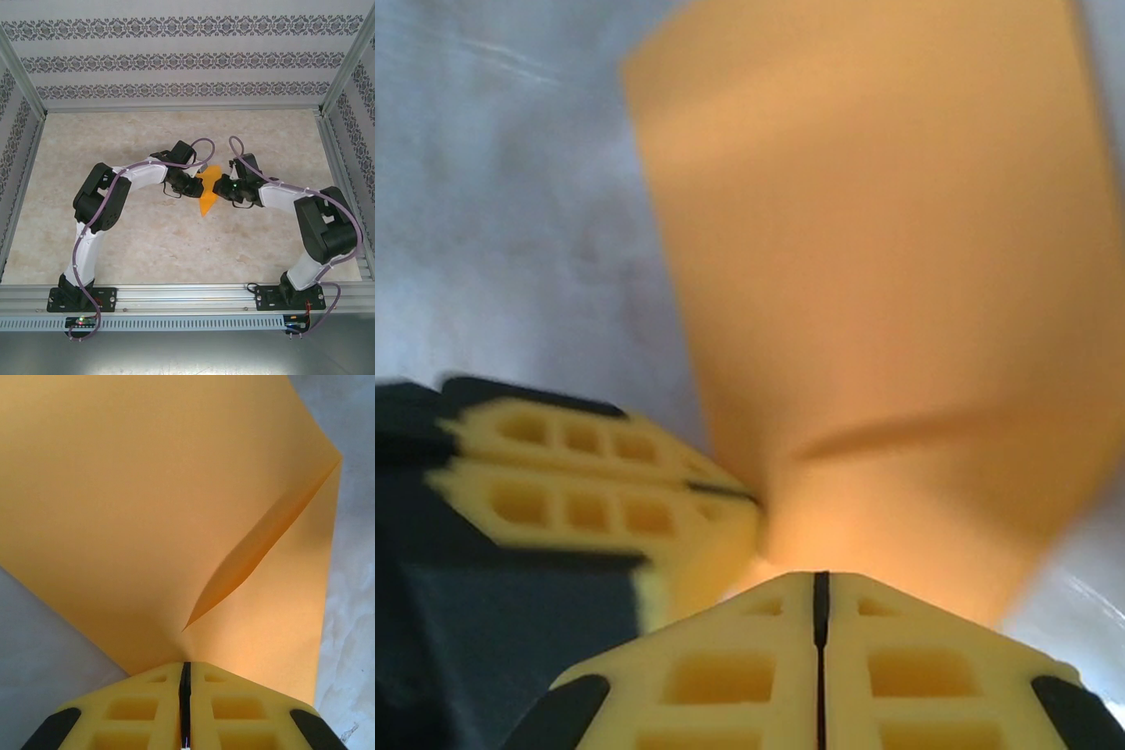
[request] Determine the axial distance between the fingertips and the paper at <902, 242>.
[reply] 2.0 inches
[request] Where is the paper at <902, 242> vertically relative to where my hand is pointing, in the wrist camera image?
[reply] 1.6 inches up
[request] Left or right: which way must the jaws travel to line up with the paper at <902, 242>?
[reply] right
